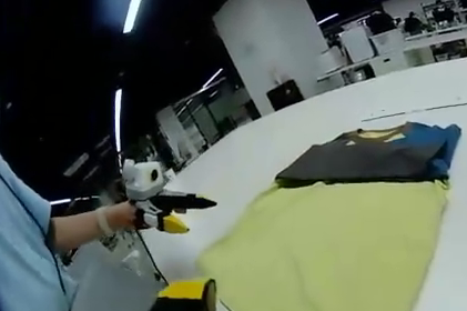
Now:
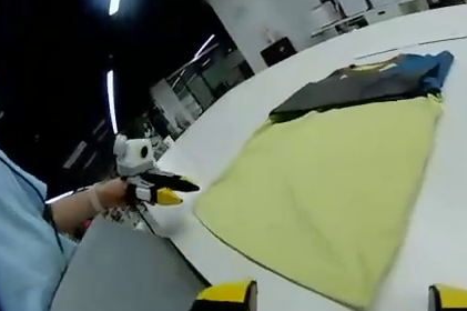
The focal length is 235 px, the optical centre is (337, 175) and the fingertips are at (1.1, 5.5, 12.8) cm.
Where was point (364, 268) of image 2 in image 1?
out of view
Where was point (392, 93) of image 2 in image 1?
[399, 174]
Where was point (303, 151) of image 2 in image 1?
[309, 228]
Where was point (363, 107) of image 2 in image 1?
[370, 185]
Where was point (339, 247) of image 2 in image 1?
out of view
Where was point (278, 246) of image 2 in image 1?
out of view
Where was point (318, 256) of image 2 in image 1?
out of view
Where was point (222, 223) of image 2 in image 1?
[227, 288]
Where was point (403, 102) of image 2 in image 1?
[410, 185]
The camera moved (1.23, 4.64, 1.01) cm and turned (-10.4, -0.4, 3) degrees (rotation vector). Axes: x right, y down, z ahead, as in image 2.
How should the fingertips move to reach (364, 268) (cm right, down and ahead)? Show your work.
In image 1: out of view, so can't triangulate
Depth by eye ≈ 14.7 cm
Right of the camera ≈ 1.8 cm
Down from the camera ≈ 6.2 cm
From the fingertips = (right, down, depth) − fingertips = (1.8, 6.2, 14.7) − (1.1, 5.5, 12.8) = (0.7, 0.7, 1.9) cm
Between the fingers? no
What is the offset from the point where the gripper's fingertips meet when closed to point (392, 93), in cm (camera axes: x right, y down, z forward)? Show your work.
In image 1: (399, 174)
Lens distortion: too large to triangulate
Depth by eye ≈ 28.9 cm
Right of the camera ≈ 7.2 cm
Down from the camera ≈ -10.7 cm
From the fingertips = (right, down, depth) − fingertips = (7.2, -10.7, 28.9) − (1.1, 5.5, 12.8) = (6.1, -16.2, 16.1) cm
Between the fingers? no
